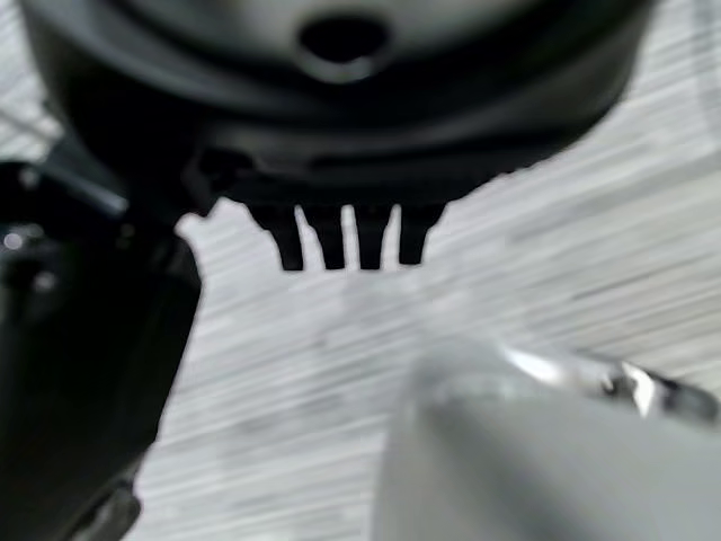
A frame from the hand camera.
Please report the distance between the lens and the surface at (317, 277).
70.3 centimeters from the camera.
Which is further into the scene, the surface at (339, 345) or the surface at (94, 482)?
The surface at (339, 345), it's more distant.
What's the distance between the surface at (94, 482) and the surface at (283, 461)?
Somewhere around 68.7 centimeters.
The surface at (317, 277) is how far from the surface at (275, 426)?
I'd say 31.8 centimeters.
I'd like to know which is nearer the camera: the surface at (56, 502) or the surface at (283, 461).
The surface at (56, 502) is closer.
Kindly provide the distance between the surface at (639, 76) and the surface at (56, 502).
Just about 79.8 centimeters.
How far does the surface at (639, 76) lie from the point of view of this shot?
Its depth is about 54.3 centimeters.
